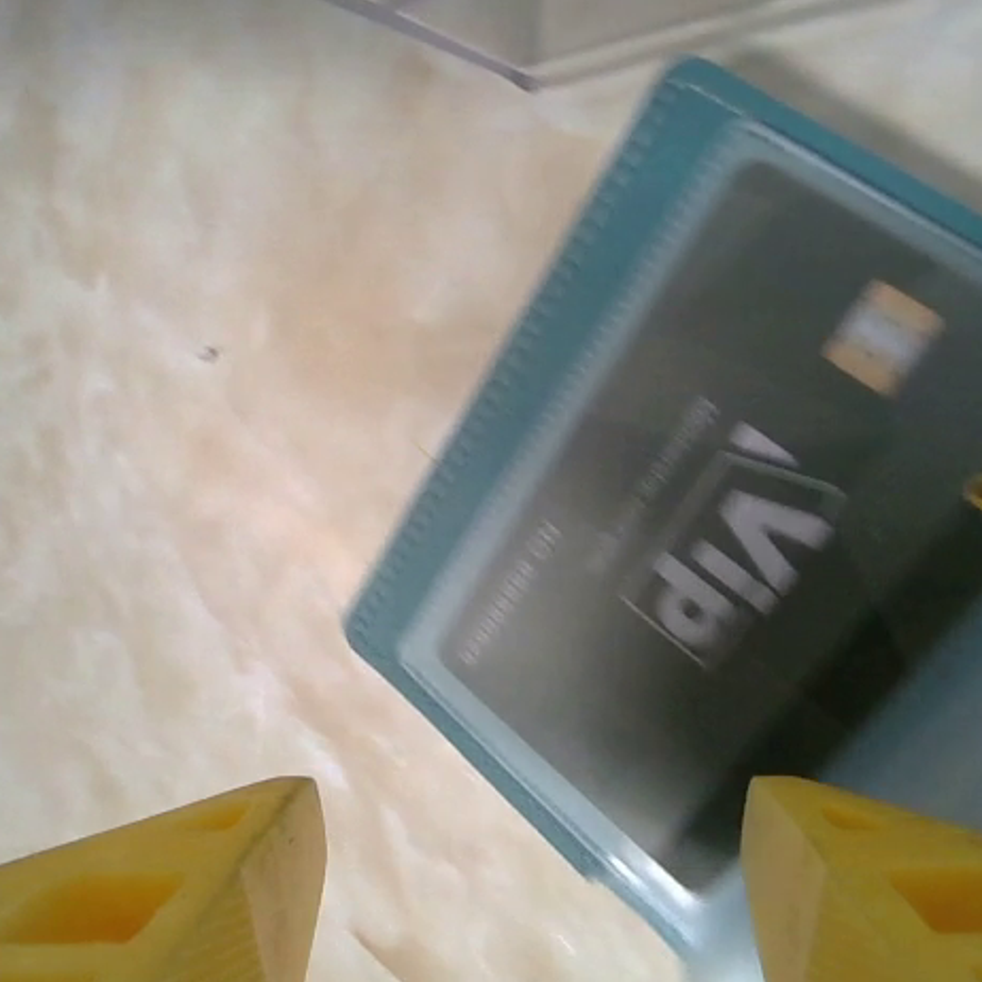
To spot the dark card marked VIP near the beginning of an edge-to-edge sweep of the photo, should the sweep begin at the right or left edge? right
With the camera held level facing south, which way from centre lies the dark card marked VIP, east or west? west
